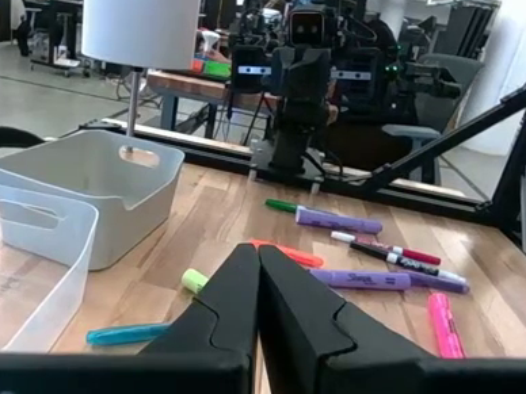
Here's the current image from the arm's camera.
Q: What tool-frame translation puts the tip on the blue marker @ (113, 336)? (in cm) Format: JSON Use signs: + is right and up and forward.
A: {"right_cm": -9.2, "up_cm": -15.5, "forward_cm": 17.3}
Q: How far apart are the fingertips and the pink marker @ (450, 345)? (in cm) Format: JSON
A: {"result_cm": 34.7}
